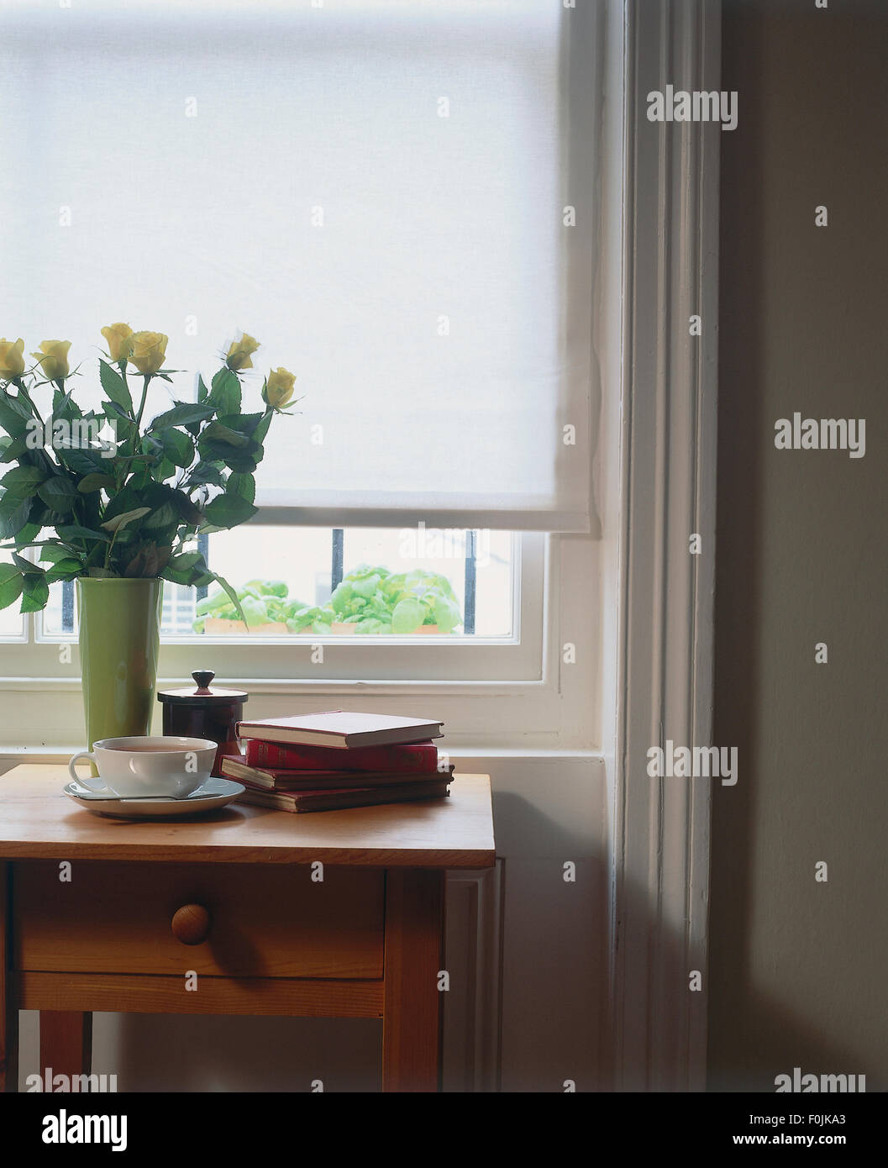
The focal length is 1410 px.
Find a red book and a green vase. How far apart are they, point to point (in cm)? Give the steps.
Red book: at (344, 757), depth: about 133.4 cm
Green vase: at (118, 655), depth: about 138.6 cm
Offset in the image plane: about 24.5 cm
Depth offset = 138.6 - 133.4 = 5.2 cm
Straight-line distance = sqrt(offset in the image plane^2 + depth offset^2) = sqrt(24.5^2 + 5.2^2) = 25.0 cm
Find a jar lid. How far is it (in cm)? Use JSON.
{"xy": [202, 692], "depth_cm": 142.8}
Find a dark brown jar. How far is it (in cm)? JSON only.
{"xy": [205, 713], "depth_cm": 141.2}
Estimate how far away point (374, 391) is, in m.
1.577
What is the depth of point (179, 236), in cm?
158.9
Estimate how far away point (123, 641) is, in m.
1.385
